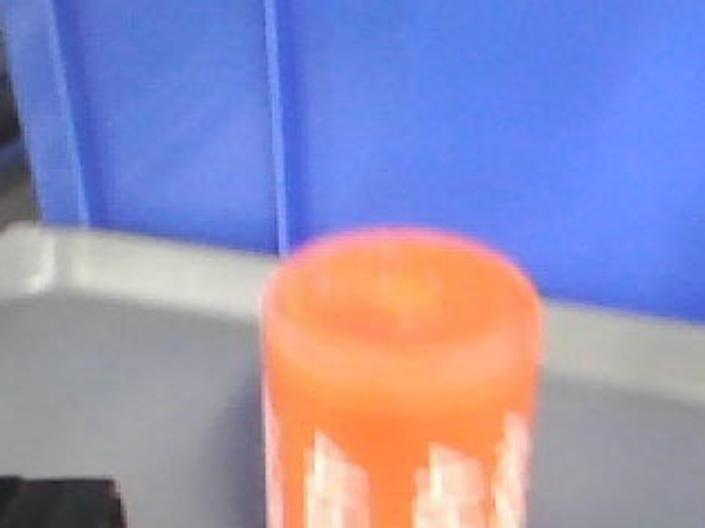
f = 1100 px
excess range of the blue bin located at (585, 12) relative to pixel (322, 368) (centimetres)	10.2
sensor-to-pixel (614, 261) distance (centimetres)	30.7
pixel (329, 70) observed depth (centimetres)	30.9
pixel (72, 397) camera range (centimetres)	30.3
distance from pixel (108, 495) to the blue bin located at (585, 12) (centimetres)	20.7
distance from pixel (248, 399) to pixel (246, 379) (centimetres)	0.9
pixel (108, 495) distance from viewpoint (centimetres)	11.0
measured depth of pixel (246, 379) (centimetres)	30.7
